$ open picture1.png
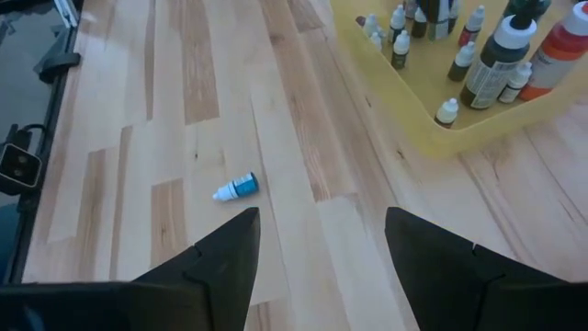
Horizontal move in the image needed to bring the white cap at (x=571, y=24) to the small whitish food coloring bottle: left.
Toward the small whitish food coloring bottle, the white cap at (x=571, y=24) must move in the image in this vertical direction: down.
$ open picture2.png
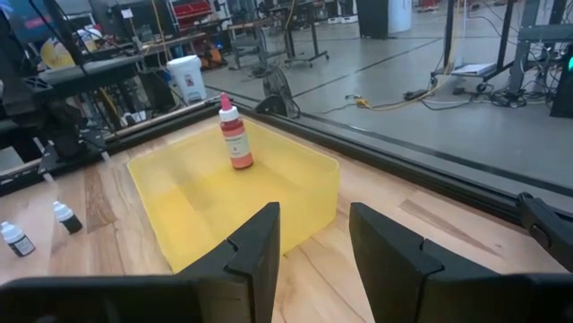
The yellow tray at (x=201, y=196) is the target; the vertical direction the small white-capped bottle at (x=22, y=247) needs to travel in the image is up.
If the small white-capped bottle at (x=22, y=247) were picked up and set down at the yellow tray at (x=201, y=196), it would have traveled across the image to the right.
